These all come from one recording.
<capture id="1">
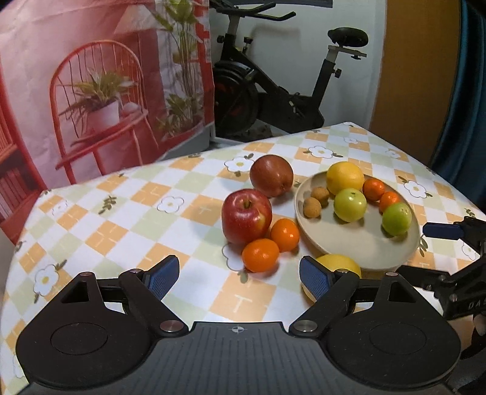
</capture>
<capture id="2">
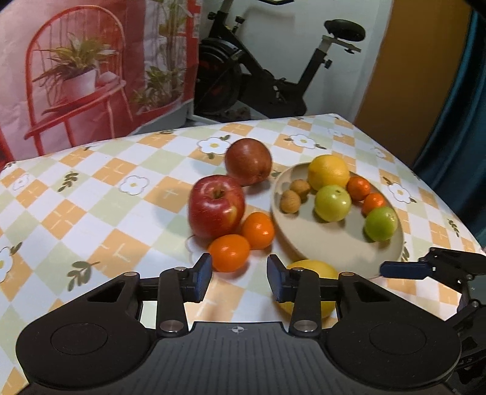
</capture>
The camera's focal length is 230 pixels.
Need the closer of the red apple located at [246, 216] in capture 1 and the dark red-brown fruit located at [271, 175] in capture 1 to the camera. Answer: The red apple.
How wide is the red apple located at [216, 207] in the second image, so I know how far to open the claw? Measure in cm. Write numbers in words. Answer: Six centimetres.
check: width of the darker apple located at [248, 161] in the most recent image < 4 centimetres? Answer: No.
